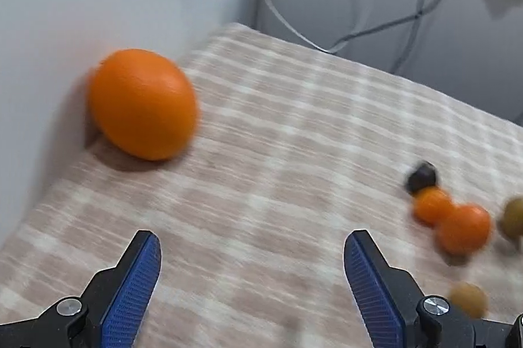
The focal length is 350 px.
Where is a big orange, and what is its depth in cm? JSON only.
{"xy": [142, 104], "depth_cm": 19.6}
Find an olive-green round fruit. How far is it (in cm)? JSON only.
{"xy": [519, 215], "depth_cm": 20.4}
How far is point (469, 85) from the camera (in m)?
0.50
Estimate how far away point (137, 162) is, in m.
0.22
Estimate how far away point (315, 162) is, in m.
0.25
